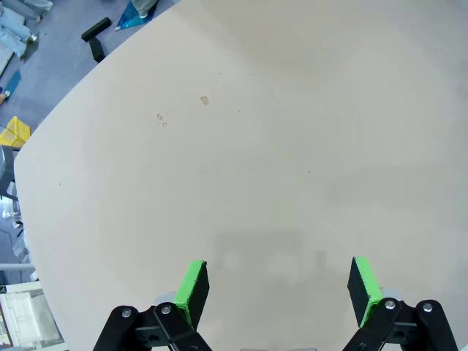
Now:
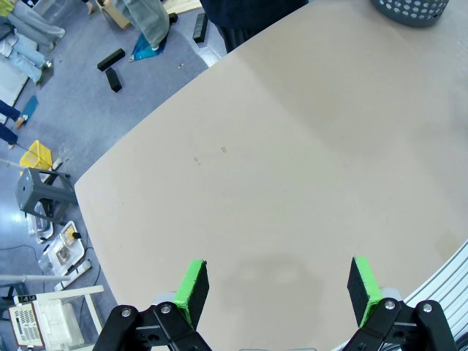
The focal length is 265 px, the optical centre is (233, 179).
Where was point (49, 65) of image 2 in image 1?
[34, 39]
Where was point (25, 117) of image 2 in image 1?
[8, 93]
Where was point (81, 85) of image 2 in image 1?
[64, 57]
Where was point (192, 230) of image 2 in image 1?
[148, 232]
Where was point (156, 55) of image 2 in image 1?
[143, 22]
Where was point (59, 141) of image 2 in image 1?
[38, 117]
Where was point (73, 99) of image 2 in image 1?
[55, 72]
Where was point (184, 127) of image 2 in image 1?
[147, 70]
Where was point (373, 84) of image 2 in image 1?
[431, 22]
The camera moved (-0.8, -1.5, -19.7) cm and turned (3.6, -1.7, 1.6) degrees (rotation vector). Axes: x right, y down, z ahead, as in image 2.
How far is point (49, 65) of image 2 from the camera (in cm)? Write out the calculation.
Same point in image 1: (34, 39)
Lens distortion: too large to triangulate
Estimated depth ≈ 238.4 cm
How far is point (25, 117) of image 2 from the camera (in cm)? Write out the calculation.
Same point in image 1: (8, 93)
Lens distortion: too large to triangulate
Estimated depth ≈ 228.4 cm
